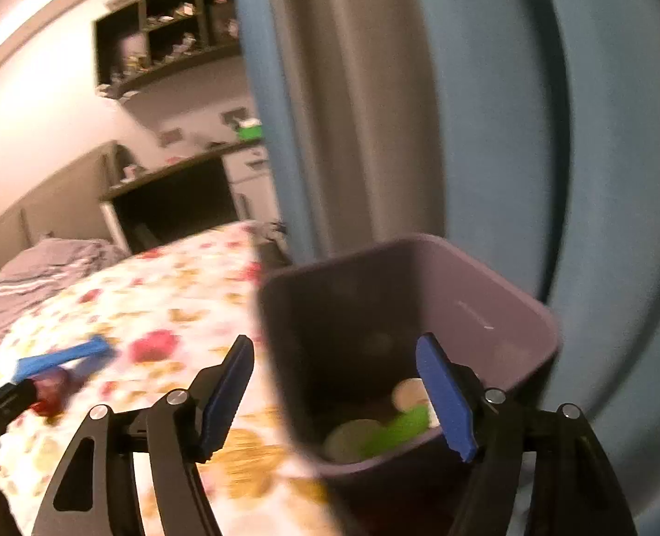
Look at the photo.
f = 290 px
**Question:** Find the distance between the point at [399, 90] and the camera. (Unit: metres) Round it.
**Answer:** around 0.27 metres

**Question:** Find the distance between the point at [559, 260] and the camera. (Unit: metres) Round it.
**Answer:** around 0.19 metres

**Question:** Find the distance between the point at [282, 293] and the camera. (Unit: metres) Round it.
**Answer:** around 0.32 metres

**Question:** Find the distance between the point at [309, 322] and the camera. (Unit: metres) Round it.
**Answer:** around 0.35 metres

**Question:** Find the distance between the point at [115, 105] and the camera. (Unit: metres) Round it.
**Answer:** around 1.30 metres

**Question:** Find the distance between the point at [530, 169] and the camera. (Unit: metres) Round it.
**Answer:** around 0.18 metres

